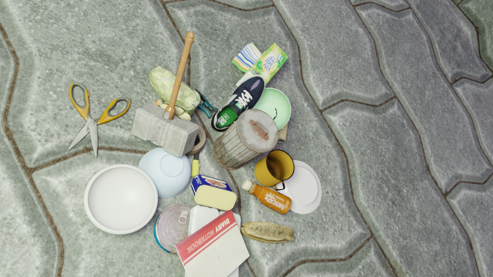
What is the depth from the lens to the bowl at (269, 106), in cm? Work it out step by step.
Edges: (261, 94), (289, 119)
True size across the line of sight ≈ 12.7 cm
Size in the image = √((289 − 261)² + (119 − 94)²) = 38 px
Focal length ≈ 350 px
Distance = focal length × true size / size in the image = 350 × 12.7 / 38 = 117.0 cm
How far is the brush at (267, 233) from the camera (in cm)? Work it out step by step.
Edges: (240, 229), (293, 235)
True size across the line of sight ≈ 16.2 cm
Size in the image = √((293 − 240)² + (235 − 229)²) = 53 px
Distance = focal length × true size / size in the image = 350 × 16.2 / 53 = 107.0 cm
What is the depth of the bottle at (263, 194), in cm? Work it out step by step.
Edges: (242, 183), (290, 208)
True size across the line of sight ≈ 16.9 cm
Size in the image = √((290 − 242)² + (208 − 183)²) = 54 px
Distance = focal length × true size / size in the image = 350 × 16.9 / 54 = 109.5 cm
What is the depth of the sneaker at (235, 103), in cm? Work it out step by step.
Edges: (262, 77), (216, 130)
True size across the line of sight ≈ 22.2 cm
Size in the image = √((262 − 216)² + (130 − 77)²) = 70 px
Distance = focal length × true size / size in the image = 350 × 22.2 / 70 = 111.0 cm
